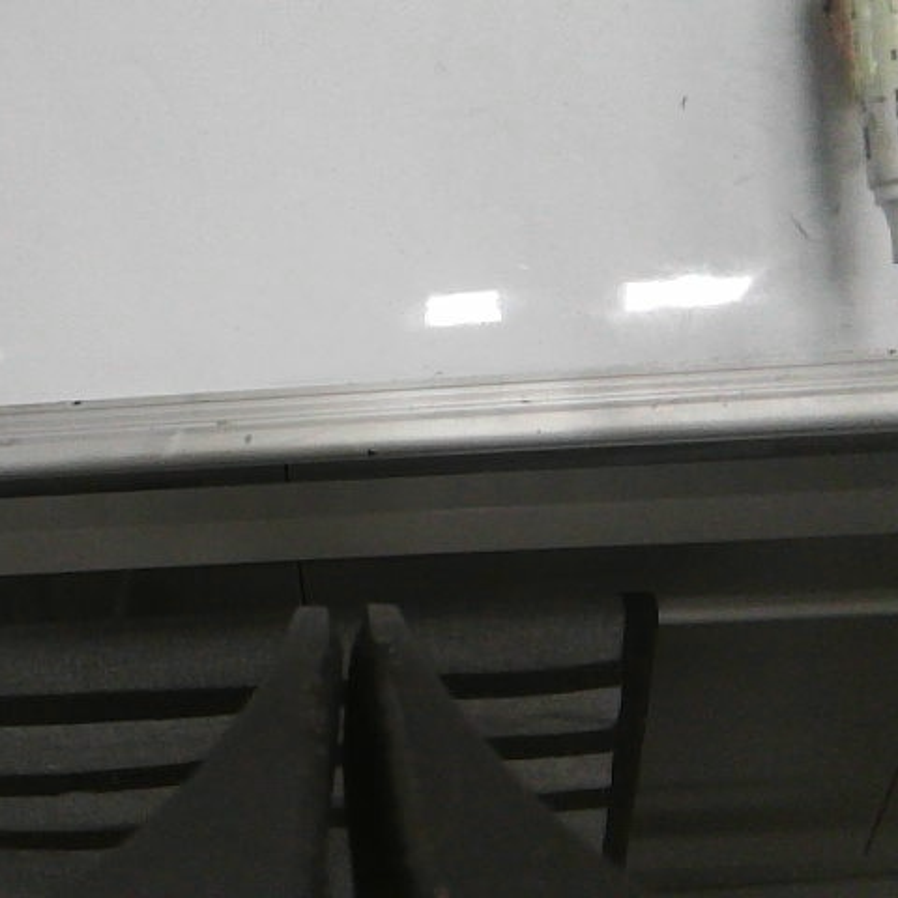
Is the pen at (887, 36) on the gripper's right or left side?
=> right
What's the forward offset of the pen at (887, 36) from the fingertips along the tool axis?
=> 14.3 cm
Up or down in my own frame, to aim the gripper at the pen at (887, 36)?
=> up
